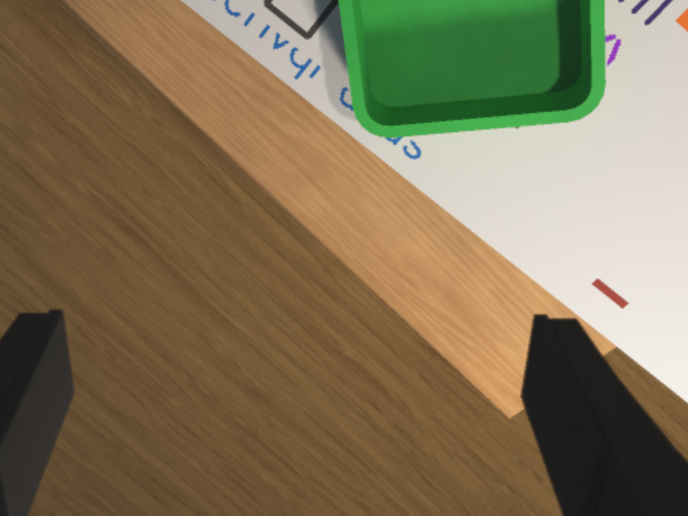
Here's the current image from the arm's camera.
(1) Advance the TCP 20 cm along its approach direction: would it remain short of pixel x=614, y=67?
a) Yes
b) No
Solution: a
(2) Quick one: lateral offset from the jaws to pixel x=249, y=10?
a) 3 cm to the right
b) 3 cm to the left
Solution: b
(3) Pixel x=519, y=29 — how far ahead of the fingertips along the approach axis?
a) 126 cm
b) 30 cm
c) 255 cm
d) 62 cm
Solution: b
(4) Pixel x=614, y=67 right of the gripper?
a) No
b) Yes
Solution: b
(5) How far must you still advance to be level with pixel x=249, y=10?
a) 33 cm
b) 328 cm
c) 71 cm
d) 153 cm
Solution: a
